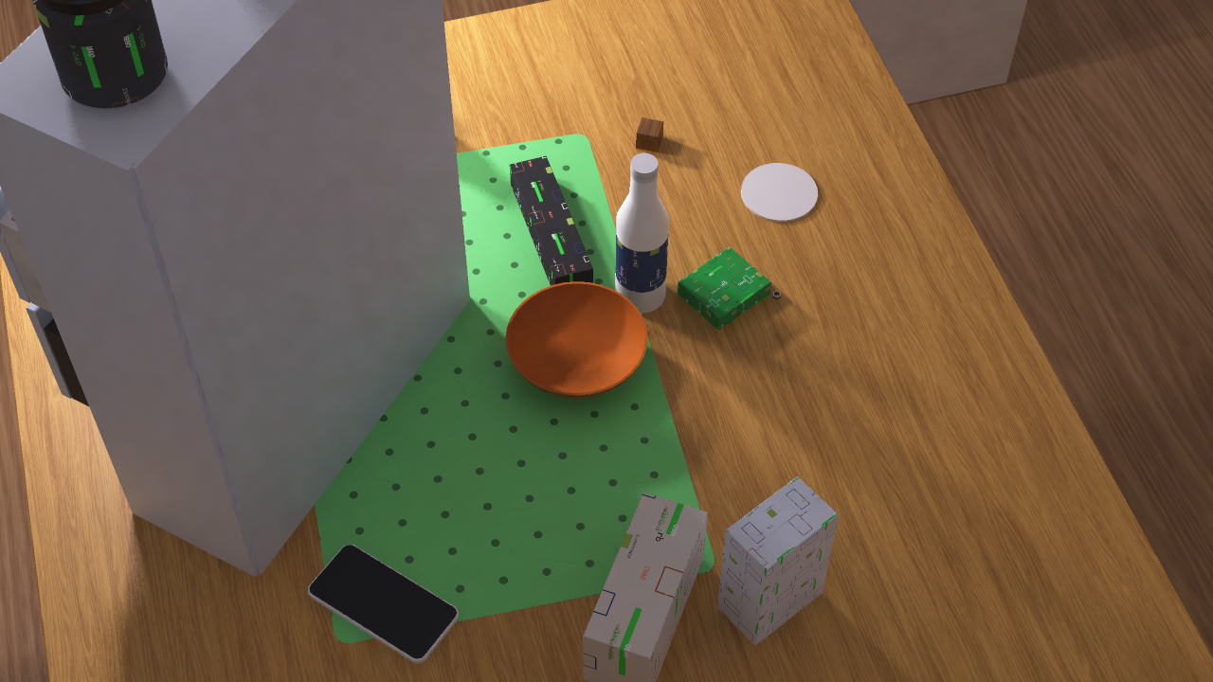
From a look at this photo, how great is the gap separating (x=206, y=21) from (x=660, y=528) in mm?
693

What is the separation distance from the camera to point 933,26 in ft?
10.38

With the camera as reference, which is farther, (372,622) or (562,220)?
(562,220)

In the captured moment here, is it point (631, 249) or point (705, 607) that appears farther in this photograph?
point (631, 249)

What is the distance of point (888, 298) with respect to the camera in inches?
84.02

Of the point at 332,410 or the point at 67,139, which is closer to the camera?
the point at 67,139

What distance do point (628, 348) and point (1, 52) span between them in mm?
1857

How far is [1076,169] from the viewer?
3.22 m

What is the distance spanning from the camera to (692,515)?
72.35 inches

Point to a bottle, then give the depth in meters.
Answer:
(642, 238), 2.008 meters

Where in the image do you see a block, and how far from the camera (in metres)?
(649, 134), 2.254 metres

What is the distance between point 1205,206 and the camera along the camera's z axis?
10.395 feet

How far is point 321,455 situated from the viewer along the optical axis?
1.92 metres

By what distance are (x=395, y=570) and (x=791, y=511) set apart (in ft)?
1.43

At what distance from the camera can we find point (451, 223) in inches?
78.23

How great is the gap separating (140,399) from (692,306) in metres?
0.70

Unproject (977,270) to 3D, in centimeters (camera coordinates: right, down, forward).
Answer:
(45.1, -8.6, 216.1)

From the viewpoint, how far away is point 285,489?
187.5 cm

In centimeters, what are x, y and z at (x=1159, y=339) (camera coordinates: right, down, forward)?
(93.0, -0.2, 299.1)
